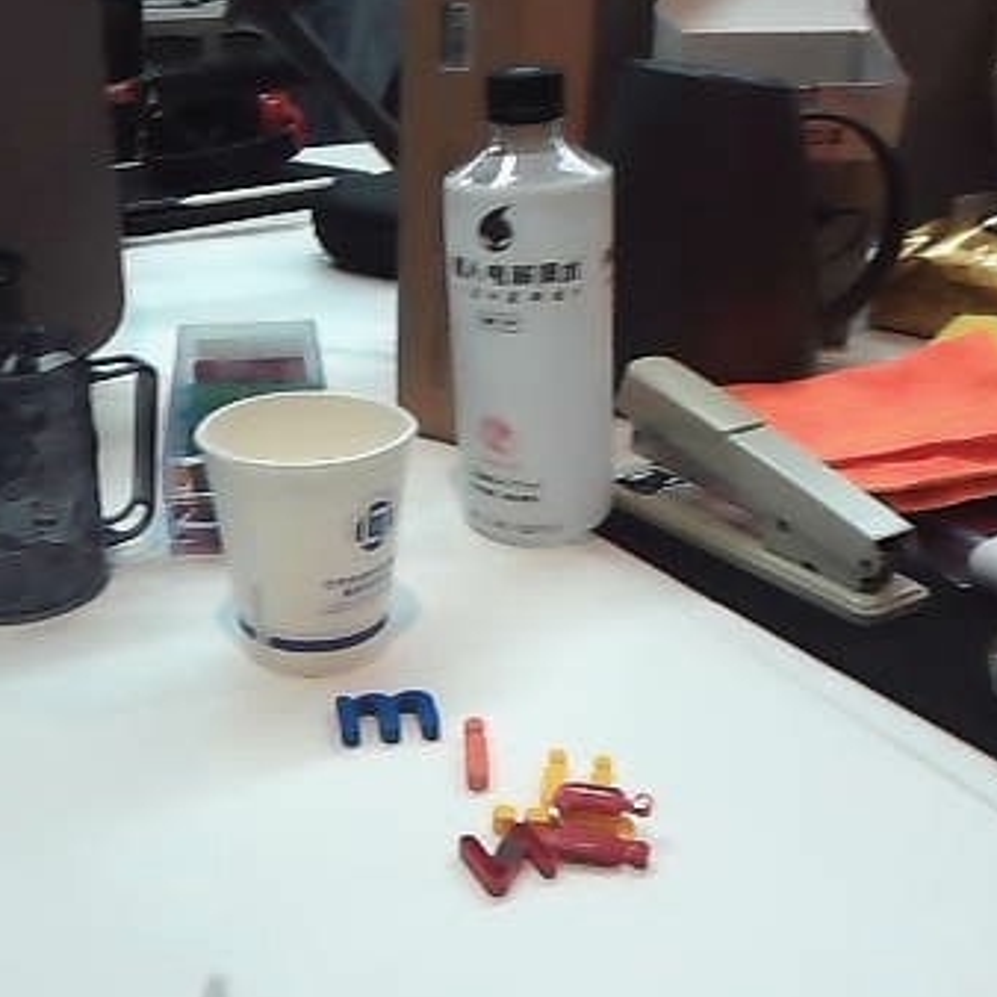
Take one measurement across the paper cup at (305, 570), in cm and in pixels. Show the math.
Real size: about 10.3 cm
Opposite edges: (305, 393), (305, 674)
Size in the image = 674 - 393 = 281 px
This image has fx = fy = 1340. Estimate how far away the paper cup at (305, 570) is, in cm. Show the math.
Distance from the camera = focal length * real size / size in the image = 1340 * 10.3 / 281 = 49.1 cm
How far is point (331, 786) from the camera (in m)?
0.417
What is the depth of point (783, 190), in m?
0.669
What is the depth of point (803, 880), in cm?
37.3
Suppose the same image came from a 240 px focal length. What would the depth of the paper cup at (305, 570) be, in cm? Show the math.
Distance from the camera = focal length * real size / size in the image = 240 * 10.3 / 281 = 8.8 cm
